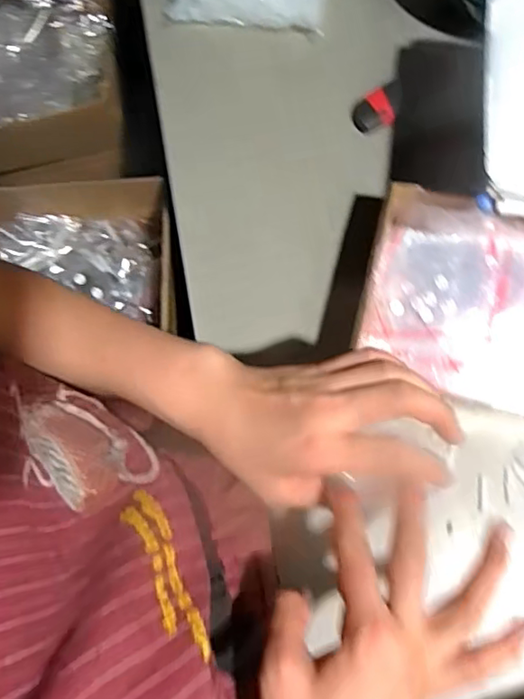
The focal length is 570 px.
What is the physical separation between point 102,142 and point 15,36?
8.29 inches

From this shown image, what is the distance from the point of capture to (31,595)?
26.6 centimetres

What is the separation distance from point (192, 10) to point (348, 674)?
0.633 metres

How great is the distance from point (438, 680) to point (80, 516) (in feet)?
0.686

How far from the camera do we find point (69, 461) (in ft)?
1.088

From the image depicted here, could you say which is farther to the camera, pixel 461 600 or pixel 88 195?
pixel 88 195

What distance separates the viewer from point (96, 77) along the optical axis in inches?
36.54

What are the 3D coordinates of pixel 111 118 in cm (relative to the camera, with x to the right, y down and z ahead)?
(-23.3, -38.7, 89.8)

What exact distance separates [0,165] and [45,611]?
2.986 feet

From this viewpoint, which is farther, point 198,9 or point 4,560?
point 198,9

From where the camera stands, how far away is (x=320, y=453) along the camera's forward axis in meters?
0.352

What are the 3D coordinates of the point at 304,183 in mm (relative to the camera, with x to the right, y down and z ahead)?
(50, -187, 584)

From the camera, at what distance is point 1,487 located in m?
0.270

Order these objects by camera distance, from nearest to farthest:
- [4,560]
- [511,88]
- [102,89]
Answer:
[4,560]
[511,88]
[102,89]

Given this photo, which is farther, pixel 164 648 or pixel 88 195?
pixel 88 195

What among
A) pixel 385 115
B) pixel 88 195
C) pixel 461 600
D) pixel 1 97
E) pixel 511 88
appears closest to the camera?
pixel 461 600

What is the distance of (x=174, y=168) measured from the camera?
612 mm

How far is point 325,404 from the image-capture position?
0.354 metres

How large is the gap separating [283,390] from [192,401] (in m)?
0.059

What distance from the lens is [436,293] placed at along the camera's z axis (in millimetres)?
505

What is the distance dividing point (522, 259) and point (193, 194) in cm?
34.4

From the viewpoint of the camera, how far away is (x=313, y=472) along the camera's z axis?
14.22 inches

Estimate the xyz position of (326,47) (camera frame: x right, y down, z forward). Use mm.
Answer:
(76, -354, 593)
